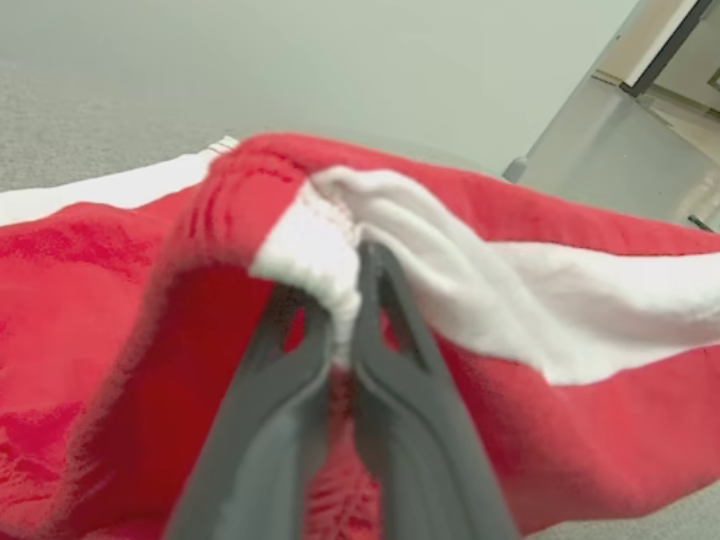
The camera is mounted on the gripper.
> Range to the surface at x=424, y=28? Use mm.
963 millimeters
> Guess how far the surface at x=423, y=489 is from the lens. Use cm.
6.8 centimeters
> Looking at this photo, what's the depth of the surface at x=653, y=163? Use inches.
136.3 inches
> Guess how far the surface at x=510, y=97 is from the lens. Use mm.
1169 millimeters
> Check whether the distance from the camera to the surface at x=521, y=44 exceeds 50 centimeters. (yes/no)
yes
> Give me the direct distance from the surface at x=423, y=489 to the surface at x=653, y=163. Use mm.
3711 millimeters
